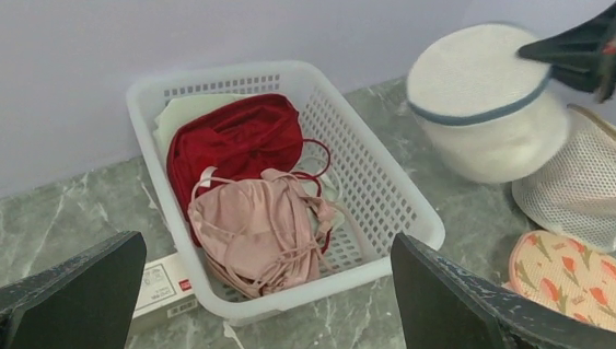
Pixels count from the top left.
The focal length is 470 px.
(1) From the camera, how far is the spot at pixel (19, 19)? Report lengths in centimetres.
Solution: The depth is 45 cm.
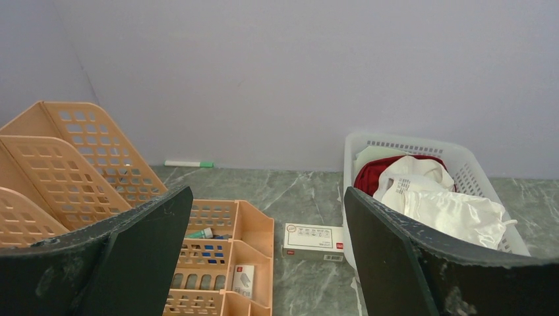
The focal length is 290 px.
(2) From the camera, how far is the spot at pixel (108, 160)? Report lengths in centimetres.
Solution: The depth is 43 cm.
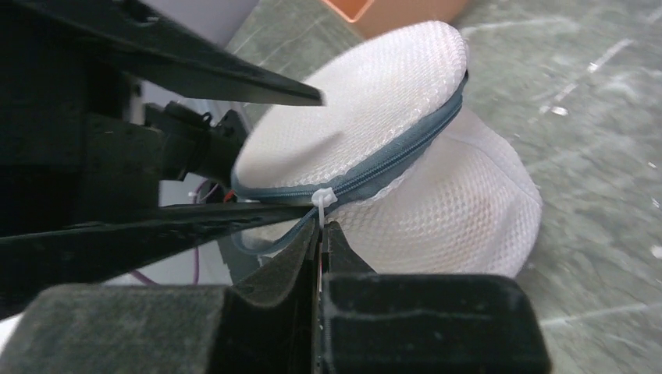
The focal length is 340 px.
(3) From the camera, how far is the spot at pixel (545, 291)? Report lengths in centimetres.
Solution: The depth is 23 cm.
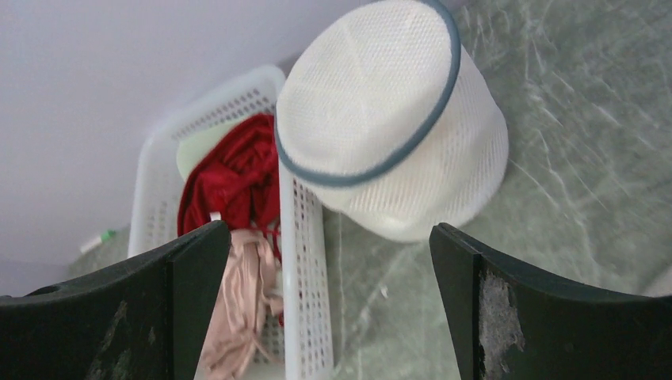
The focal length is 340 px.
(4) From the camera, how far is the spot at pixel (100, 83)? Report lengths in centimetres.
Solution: The depth is 36 cm.
